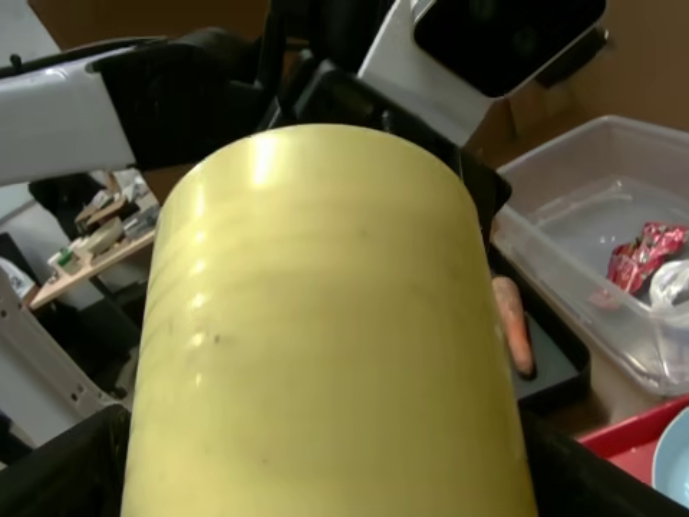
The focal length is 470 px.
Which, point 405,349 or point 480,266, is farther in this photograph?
point 480,266

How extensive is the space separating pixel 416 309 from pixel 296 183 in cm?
3.0

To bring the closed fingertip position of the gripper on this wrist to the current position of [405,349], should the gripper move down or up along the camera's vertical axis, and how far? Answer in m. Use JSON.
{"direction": "up", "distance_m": 0.021}

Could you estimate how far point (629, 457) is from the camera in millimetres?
375

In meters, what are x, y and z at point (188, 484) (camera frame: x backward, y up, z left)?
(-0.062, -0.031, 0.021)

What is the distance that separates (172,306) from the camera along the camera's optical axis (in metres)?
0.08

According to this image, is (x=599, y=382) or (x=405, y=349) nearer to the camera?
(x=405, y=349)

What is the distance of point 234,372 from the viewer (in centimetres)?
6.6

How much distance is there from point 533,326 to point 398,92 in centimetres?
41.4

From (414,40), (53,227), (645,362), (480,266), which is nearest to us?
(480,266)

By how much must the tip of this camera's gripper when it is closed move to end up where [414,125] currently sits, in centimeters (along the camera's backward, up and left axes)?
(-6.5, 8.0, -3.0)

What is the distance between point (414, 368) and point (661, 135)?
1.875ft

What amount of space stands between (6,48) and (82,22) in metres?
2.46

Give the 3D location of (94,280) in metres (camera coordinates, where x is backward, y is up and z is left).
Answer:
(-2.297, -0.114, 1.281)

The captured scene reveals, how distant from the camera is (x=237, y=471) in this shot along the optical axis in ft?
0.20

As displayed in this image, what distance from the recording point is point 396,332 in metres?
0.07

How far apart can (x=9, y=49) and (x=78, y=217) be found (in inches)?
41.95

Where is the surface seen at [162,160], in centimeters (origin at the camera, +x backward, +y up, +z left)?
(-23.2, 5.0, 9.3)

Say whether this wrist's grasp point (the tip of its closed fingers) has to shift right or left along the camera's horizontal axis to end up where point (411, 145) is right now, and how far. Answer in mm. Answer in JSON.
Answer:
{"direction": "right", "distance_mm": 19}

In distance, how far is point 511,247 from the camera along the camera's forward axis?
0.63 m

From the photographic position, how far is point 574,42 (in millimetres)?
145

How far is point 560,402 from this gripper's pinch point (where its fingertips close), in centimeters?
38.9

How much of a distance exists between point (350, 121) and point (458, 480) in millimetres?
111

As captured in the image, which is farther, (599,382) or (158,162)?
(599,382)

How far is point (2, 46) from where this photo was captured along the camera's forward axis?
2446mm

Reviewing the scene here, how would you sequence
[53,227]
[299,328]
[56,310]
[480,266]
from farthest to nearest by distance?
[53,227], [56,310], [480,266], [299,328]

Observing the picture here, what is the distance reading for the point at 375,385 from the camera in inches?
2.62
